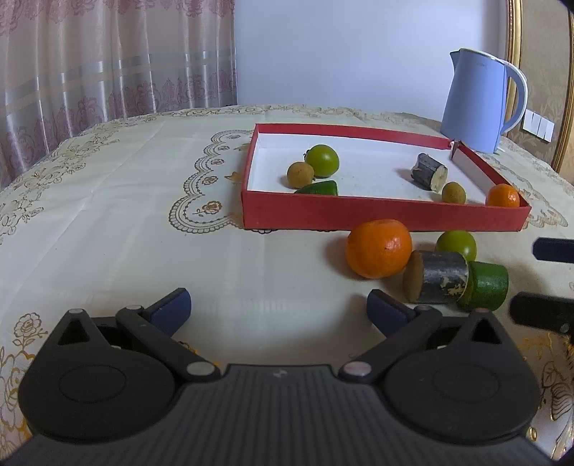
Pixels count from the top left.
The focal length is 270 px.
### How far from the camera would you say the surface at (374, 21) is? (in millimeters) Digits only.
825

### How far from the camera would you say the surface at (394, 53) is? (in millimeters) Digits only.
885

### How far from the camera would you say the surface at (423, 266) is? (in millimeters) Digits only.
142

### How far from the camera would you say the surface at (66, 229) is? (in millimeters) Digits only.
204

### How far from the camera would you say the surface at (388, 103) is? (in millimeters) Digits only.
1030

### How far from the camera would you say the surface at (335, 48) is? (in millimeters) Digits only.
962

